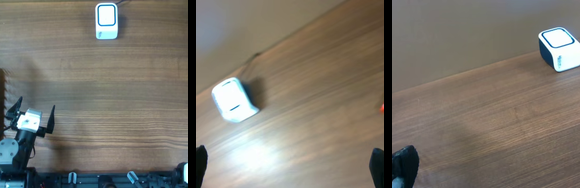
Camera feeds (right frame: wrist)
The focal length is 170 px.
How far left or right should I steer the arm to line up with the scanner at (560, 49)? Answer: Right 14.4 cm.
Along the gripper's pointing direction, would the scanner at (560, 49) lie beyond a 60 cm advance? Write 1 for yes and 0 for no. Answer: 0
